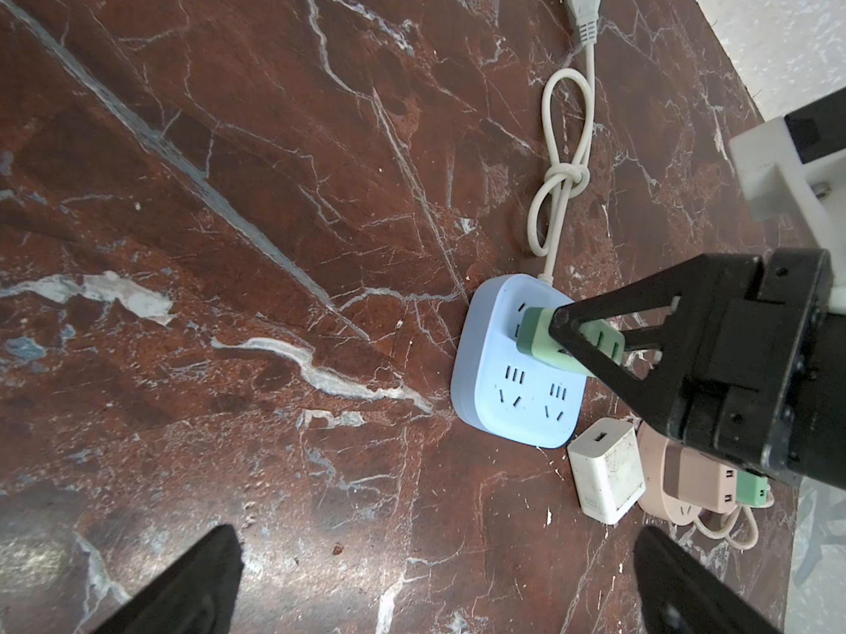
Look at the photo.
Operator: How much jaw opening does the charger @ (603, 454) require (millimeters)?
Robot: My estimate is 57 mm.
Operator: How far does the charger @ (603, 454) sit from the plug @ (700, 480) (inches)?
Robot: I get 3.8 in.
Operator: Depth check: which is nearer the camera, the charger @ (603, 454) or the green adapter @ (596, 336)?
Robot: That's the green adapter.
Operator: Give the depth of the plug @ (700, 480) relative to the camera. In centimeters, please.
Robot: I'd estimate 31.7 cm.
